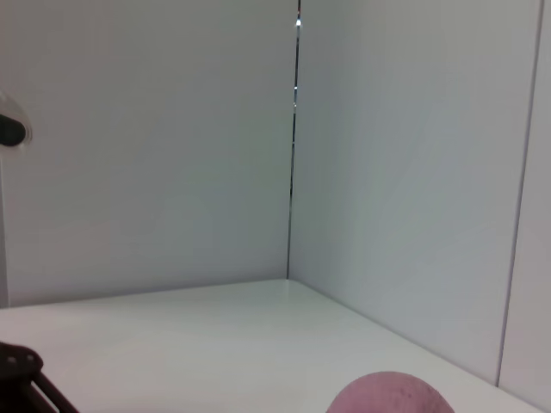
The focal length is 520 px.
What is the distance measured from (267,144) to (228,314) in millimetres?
291

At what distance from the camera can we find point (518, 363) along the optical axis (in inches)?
19.73

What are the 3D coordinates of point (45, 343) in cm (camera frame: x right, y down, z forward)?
(-27.0, 15.6, 60.3)

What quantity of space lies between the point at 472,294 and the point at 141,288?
48.1 cm

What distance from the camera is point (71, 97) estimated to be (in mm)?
711

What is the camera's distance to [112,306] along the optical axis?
2.385ft

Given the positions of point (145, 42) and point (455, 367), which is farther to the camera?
point (145, 42)

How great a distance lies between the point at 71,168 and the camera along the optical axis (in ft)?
2.37

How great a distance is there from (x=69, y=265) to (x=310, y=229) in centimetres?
36.2

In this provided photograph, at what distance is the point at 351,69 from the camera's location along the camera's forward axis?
28.70 inches

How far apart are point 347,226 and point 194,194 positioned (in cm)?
24.3

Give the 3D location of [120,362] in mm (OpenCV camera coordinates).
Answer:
(-173, 166, 563)

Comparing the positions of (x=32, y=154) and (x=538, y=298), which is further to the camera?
(x=32, y=154)

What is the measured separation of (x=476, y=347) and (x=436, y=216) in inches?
5.74

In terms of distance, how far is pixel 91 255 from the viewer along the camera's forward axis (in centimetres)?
75.6

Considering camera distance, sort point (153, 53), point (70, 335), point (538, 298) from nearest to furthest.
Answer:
point (538, 298) → point (70, 335) → point (153, 53)

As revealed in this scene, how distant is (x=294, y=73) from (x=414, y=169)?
321 mm

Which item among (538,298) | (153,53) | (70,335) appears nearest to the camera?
(538,298)

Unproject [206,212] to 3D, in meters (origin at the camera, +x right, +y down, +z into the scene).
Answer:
(-0.119, 0.007, 0.823)

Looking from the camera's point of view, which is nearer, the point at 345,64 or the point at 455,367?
the point at 455,367

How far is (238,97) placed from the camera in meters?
0.82

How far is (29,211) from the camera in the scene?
2.333 ft

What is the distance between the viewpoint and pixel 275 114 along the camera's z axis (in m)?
0.85
